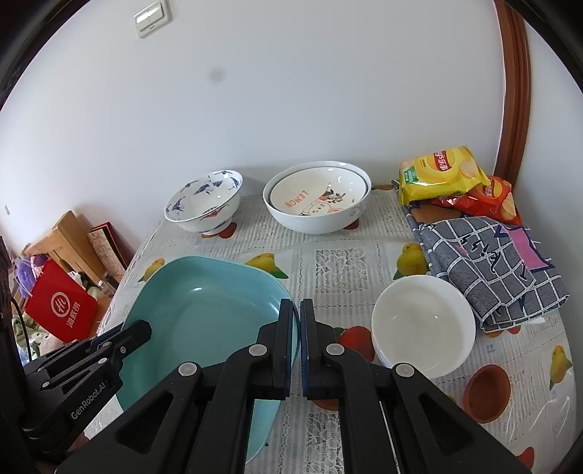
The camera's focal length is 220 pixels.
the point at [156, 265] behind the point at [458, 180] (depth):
0.107 m.
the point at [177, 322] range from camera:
0.162 m.
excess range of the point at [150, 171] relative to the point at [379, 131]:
0.083 m.
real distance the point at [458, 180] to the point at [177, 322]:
0.455 m.
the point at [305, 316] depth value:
0.103 m.
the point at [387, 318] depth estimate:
0.232 m.
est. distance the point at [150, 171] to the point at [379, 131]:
0.591 m.
